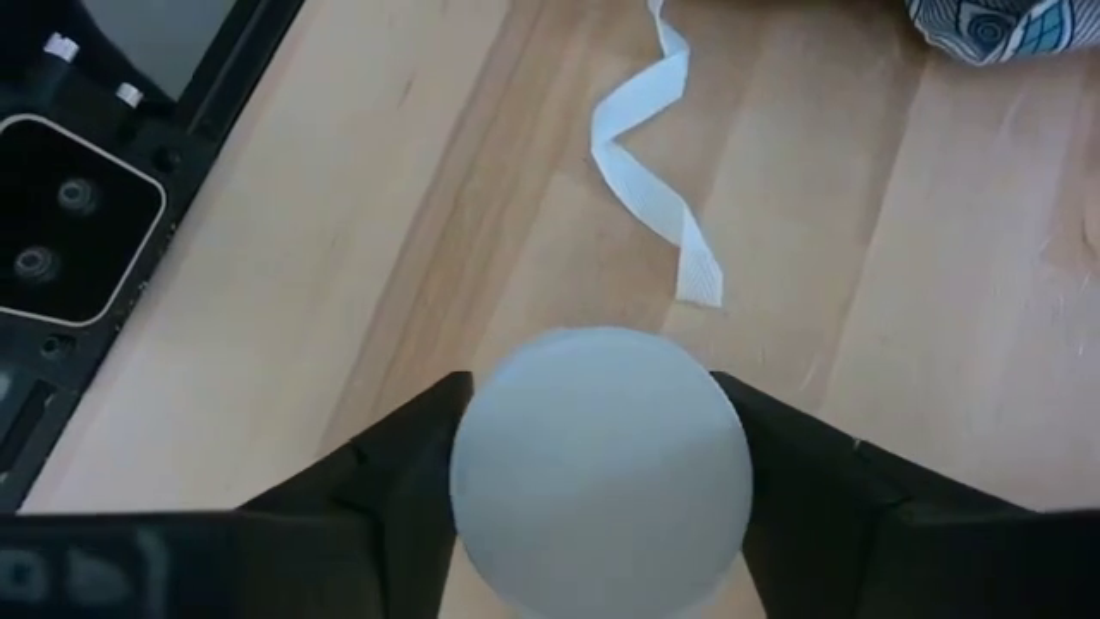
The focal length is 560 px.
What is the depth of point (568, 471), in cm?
8.1
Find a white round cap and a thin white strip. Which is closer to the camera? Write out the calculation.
White round cap: pixel (602, 466), depth ≈ 8.1 cm
Thin white strip: pixel (650, 91), depth ≈ 16.0 cm
Comparison: 8.1 < 16.0
Closer to the camera: white round cap
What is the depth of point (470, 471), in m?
0.082
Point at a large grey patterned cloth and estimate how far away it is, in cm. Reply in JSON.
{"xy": [990, 31], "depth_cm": 14.6}
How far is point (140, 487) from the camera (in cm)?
14.6
